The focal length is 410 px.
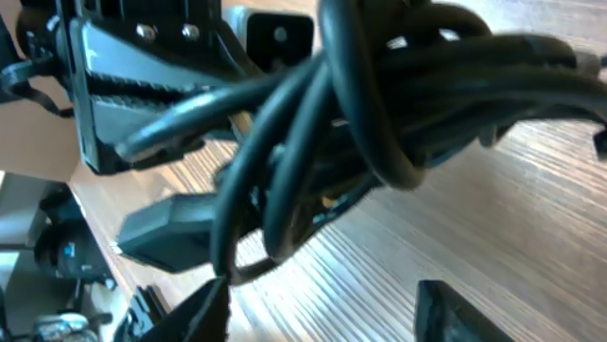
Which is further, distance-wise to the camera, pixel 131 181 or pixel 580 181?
pixel 131 181

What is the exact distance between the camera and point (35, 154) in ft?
2.529

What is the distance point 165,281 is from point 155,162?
0.353 meters

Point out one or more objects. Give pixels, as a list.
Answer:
- knotted cables (408,89)

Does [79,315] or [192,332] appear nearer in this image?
[192,332]

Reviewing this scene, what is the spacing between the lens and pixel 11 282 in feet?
7.290

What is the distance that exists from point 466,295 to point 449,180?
8.1 centimetres

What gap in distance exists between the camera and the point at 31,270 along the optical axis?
7.522 feet

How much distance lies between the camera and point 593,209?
230mm

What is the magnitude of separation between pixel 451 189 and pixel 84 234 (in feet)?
6.749

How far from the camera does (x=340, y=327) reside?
0.342 m

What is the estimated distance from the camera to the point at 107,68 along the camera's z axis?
16.3 centimetres

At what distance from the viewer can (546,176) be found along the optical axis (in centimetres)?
25.0

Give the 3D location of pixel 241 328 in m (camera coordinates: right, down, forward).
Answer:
(-0.063, 0.160, 0.424)

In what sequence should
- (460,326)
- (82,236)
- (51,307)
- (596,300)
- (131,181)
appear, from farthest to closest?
1. (51,307)
2. (82,236)
3. (131,181)
4. (596,300)
5. (460,326)

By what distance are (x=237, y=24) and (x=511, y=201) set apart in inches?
8.18

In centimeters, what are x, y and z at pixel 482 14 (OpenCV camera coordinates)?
(13.7, -11.9, 29.4)

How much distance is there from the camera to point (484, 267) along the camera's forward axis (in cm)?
26.9
